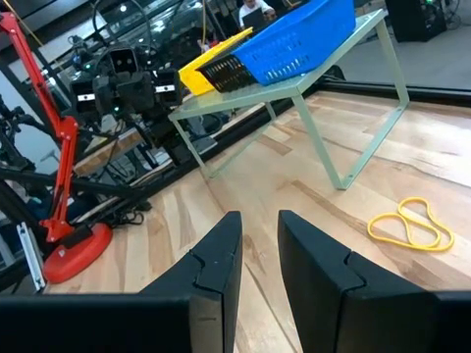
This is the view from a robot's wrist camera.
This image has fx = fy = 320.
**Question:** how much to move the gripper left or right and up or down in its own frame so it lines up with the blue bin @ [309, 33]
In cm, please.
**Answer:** right by 7.7 cm, up by 8.2 cm

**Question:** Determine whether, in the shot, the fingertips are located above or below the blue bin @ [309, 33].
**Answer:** below

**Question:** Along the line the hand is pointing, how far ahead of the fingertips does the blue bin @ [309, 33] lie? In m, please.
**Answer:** 0.327 m

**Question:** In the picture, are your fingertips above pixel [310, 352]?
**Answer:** yes

